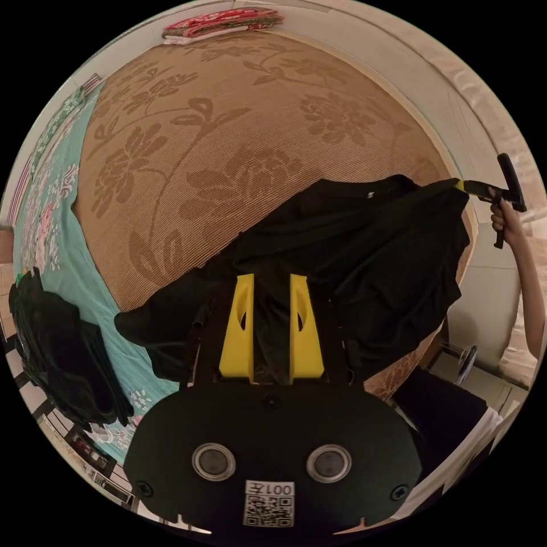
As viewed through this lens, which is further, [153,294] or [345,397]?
[153,294]

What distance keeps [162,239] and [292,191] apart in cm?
18.6

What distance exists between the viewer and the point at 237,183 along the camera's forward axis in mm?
188

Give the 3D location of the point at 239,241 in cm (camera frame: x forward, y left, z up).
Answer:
(18.9, 4.7, 4.3)

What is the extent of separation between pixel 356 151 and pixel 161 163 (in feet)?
1.062

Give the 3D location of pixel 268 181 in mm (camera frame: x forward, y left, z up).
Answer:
(193, 12, 128)

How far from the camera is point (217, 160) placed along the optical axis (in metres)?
0.182

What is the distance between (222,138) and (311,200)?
0.560ft

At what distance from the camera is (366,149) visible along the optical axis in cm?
21.1

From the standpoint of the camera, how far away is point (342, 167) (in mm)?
207

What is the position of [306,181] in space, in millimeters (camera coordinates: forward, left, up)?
(200, -41, 135)

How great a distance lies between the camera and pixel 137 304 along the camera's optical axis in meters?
0.174

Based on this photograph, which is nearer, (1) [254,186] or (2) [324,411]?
(2) [324,411]

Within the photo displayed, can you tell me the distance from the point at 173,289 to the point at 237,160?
0.637 feet

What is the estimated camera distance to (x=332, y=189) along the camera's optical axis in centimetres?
20.3

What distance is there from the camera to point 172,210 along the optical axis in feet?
0.582

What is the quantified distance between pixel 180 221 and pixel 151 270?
0.076 meters

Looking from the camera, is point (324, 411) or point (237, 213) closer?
point (324, 411)

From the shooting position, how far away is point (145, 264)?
0.174 metres

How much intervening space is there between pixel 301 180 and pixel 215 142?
144mm

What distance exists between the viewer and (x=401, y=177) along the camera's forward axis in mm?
209
